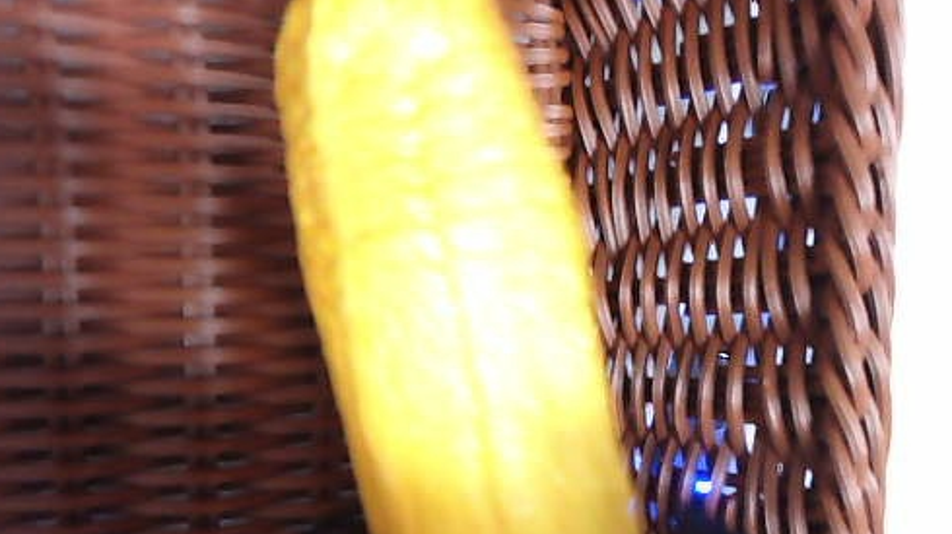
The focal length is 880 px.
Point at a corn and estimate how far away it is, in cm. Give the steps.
Location: (467, 375)
Edges: (335, 394), (599, 336)
Span in the image = sqrt((599 - 335)^2 + (394 - 336)^2) = 270 px
Physical span: about 3.7 cm
Distance = focal length * physical span / span in the image = 880 * 3.7 / 270 = 12.1 cm
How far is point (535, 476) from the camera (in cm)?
11.6
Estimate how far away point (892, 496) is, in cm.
28.7
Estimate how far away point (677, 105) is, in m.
0.190
